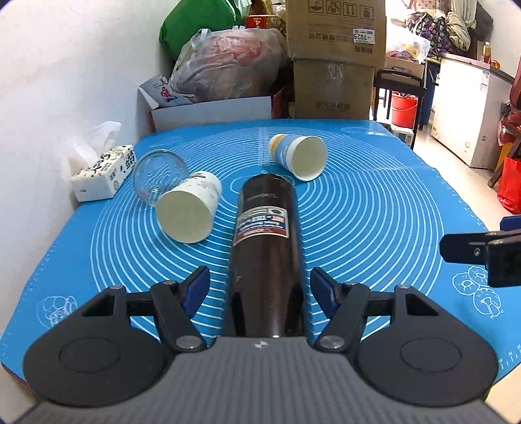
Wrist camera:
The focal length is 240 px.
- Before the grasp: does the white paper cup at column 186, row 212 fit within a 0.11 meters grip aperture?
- Yes.
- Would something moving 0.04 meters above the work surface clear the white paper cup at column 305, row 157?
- No.
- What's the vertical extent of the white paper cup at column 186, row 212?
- It's 0.066 meters tall.
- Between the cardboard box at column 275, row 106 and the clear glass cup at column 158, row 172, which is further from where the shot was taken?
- That would be the cardboard box.
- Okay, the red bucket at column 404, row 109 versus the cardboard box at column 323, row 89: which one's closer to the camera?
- Closer: the cardboard box
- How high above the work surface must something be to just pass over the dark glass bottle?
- It reaches 0.070 meters.
